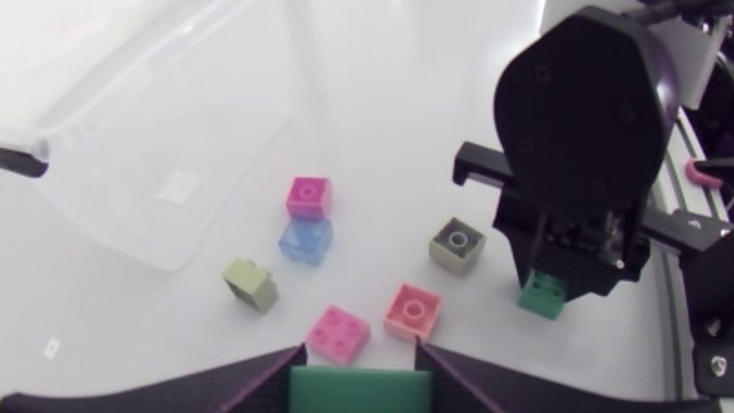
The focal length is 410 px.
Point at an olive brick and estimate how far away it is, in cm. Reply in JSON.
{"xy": [251, 280], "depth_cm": 28.4}
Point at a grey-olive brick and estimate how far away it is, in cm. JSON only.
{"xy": [459, 243], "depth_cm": 31.1}
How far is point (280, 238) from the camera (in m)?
0.314
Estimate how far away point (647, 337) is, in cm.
25.7
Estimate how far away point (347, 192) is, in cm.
36.6
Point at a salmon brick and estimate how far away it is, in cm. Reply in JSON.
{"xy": [411, 309], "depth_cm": 27.7}
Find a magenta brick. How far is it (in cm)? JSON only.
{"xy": [307, 198], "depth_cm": 34.2}
